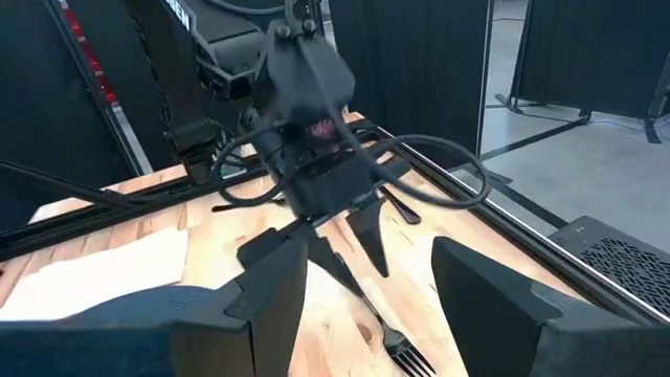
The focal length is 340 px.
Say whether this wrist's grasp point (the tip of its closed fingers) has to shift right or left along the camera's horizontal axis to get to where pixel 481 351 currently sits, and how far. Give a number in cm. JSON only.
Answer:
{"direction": "right", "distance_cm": 2.2}

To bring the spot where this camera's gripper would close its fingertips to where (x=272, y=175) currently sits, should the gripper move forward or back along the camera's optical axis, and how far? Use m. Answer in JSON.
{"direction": "forward", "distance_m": 0.208}

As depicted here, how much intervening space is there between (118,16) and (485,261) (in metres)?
1.411

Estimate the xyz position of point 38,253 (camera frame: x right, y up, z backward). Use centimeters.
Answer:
(-51.9, -11.1, -58.4)

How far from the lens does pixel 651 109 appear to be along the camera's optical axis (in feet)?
6.722

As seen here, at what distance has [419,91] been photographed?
168.6 centimetres

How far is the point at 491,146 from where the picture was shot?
222.3 centimetres

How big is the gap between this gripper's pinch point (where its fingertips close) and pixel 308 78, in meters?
0.172

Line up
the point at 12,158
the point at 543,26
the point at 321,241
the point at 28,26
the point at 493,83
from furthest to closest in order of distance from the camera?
the point at 493,83 > the point at 543,26 > the point at 12,158 > the point at 28,26 > the point at 321,241

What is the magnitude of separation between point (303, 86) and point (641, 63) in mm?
2619

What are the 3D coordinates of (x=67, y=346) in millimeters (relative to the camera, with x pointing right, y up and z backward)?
(-28, -16, -34)

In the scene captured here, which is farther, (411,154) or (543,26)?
(543,26)

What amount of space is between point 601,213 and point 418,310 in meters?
1.631

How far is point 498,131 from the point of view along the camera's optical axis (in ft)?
7.864

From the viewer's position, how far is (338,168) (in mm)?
263

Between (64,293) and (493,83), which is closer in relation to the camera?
(64,293)

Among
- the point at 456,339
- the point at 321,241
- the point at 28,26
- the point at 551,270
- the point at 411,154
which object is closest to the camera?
the point at 456,339

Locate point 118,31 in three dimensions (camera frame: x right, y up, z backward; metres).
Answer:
(-0.735, 0.535, -1.134)

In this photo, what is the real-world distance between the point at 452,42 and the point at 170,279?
1.636 m

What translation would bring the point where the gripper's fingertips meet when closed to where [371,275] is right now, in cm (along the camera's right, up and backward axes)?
(3.3, -8.9, -31.9)

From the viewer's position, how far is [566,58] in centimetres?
230.6

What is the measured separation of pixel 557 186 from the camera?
69.10 inches

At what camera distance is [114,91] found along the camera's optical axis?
1213mm

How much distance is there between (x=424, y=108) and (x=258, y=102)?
5.213 feet

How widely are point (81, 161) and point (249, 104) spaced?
4.219 feet

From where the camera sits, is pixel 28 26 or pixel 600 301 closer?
pixel 600 301

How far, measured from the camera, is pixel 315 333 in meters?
0.371
